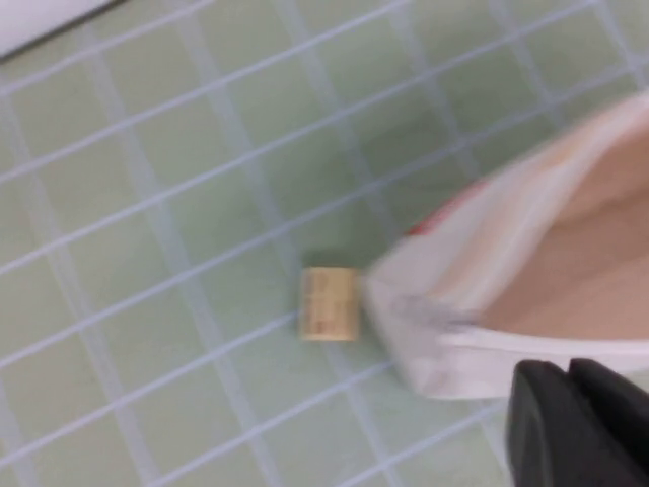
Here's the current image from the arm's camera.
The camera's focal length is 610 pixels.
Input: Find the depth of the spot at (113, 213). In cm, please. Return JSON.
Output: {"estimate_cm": 30.3}
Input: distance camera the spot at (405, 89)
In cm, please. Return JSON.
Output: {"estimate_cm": 31.7}
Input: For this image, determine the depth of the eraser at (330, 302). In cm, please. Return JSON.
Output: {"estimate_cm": 29.2}
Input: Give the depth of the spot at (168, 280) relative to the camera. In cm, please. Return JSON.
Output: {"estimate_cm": 29.7}
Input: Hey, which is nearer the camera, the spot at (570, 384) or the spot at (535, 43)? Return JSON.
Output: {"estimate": "spot at (570, 384)"}
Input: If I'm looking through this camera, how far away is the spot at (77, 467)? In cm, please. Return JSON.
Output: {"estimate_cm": 28.7}
